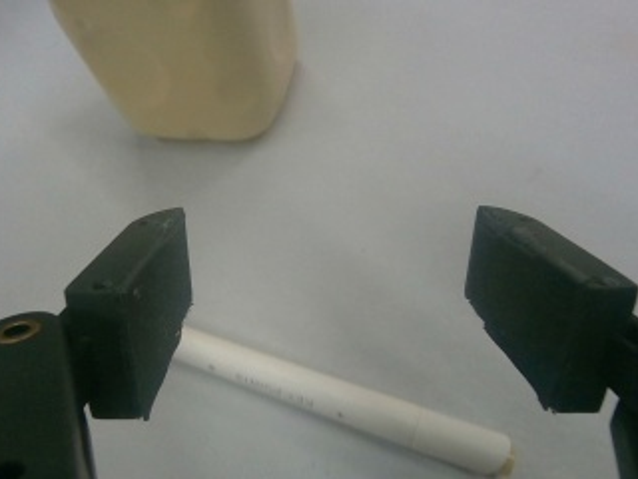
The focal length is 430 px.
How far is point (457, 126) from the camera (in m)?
0.202
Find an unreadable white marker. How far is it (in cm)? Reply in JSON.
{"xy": [345, 406], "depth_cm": 14.1}
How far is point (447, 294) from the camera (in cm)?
16.3
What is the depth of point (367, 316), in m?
0.163
